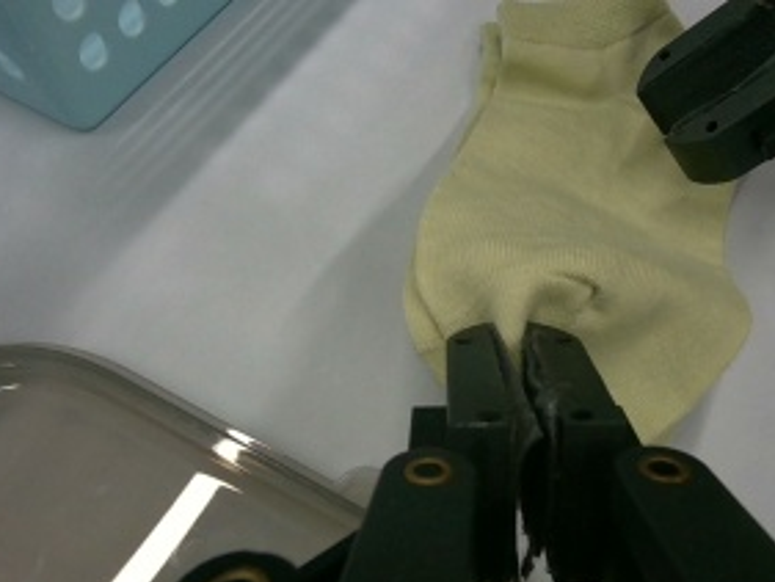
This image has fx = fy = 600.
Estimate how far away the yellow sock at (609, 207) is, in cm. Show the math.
True size ≈ 8.6 cm
Edges: (454, 162), (724, 241)
Apparent size = sqrt((724 - 454)^2 + (241 - 162)^2) = 281 px
Distance from the camera = focal length * true size / apparent size = 600 * 8.6 / 281 = 18.4 cm
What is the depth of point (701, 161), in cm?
15.2
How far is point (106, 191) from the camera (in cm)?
16.4
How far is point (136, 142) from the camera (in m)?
0.172
